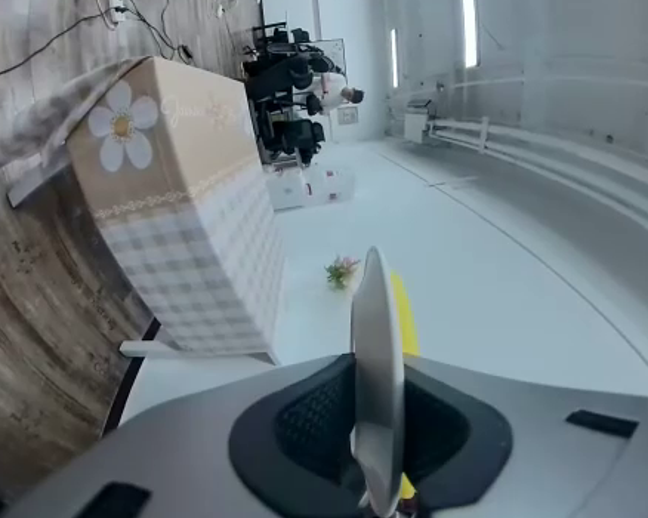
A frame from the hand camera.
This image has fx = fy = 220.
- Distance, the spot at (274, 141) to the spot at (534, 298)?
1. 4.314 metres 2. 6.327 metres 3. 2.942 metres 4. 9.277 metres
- 3
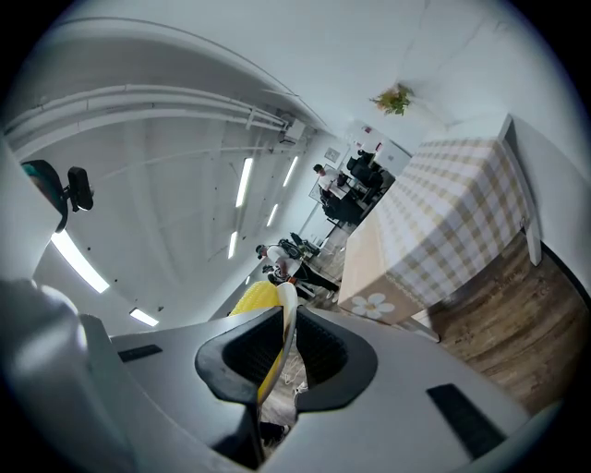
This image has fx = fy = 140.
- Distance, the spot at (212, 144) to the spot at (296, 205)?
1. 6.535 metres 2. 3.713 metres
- 2
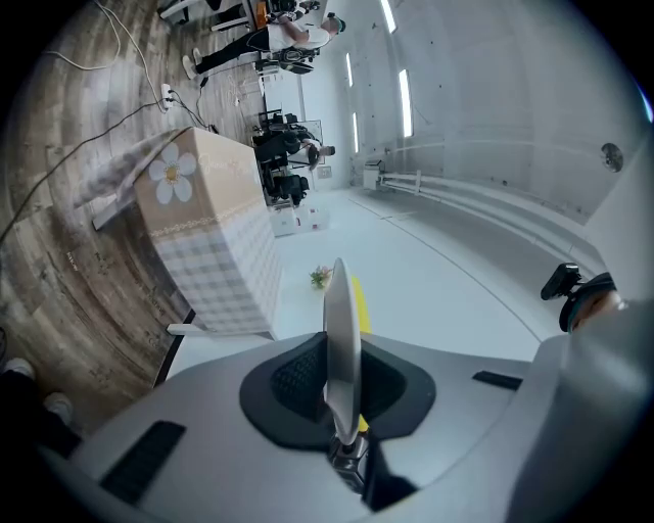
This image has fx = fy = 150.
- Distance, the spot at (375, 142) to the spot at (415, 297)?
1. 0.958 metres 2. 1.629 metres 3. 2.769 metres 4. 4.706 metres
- 4
